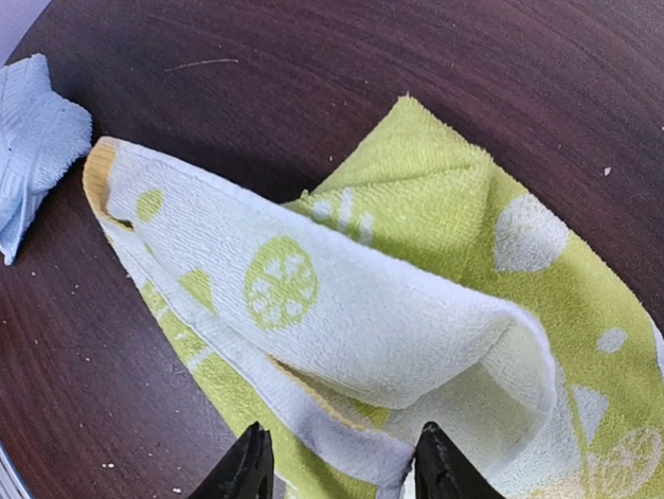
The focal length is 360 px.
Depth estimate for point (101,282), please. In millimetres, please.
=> Depth: 178 mm.
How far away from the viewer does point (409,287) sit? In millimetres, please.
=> I'd say 93 mm.
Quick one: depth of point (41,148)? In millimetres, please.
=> About 172 mm from the camera.
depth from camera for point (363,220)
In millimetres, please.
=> Somewhere near 110 mm.
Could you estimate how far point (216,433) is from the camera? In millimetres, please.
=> 149 mm, roughly.
